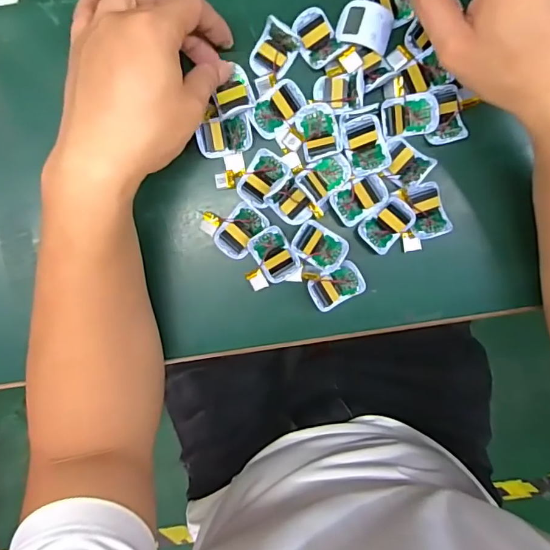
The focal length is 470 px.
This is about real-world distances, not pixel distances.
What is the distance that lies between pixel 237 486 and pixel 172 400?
0.142 m

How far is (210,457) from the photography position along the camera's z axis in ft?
1.775

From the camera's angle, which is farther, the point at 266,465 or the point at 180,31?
the point at 266,465

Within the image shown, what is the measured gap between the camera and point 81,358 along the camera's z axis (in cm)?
31.2

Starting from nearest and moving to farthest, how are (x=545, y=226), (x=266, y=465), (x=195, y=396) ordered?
(x=545, y=226), (x=266, y=465), (x=195, y=396)

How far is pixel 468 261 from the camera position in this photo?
0.389m

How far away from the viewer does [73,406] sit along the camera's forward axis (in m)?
0.324

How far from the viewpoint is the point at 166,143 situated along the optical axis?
29.0cm

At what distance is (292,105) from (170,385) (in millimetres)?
348

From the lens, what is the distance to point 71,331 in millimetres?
305

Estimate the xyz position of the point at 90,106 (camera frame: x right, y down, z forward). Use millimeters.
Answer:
(-106, -97, 269)

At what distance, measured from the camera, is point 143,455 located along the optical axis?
366 millimetres

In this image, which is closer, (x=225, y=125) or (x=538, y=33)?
(x=538, y=33)

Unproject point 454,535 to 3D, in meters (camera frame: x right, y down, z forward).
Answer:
(0.112, 0.163, 0.298)

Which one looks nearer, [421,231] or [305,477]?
[421,231]

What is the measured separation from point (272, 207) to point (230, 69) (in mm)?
107

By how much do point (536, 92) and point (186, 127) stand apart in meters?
0.210

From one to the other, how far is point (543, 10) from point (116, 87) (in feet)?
0.786

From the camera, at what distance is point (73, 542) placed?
0.915ft

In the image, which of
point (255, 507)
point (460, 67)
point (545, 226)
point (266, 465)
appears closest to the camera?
point (460, 67)

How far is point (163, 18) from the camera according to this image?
274 millimetres

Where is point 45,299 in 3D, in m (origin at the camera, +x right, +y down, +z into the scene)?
(-0.150, 0.016, 0.304)

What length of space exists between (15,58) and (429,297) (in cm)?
38.1
